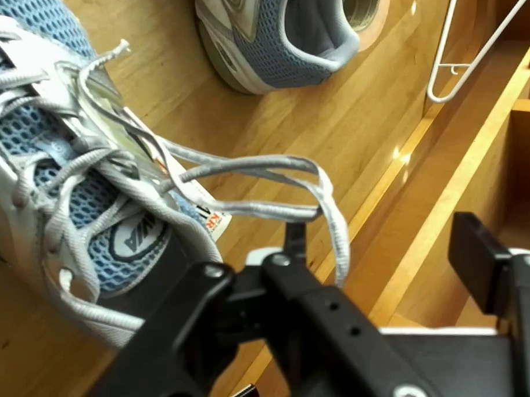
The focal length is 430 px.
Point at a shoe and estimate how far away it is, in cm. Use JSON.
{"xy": [280, 39], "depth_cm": 29.4}
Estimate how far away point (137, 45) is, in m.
0.31
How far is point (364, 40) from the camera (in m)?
0.42
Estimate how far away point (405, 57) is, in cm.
57.3
